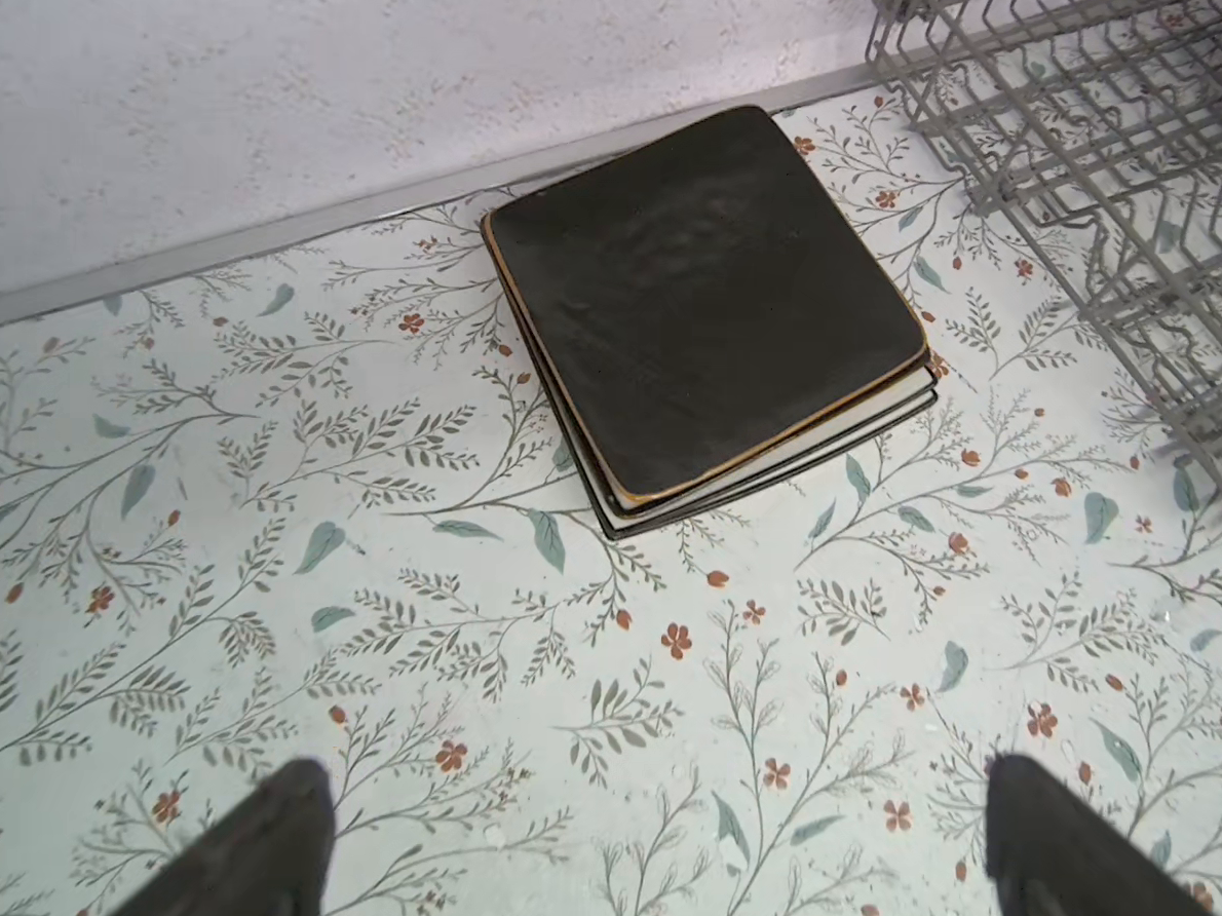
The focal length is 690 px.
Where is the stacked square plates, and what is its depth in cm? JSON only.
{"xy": [702, 306], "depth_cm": 40.8}
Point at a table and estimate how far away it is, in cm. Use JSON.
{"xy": [702, 649], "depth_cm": 38.0}
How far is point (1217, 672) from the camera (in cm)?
38.0
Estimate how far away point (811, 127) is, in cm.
54.1
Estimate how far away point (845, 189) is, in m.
0.516
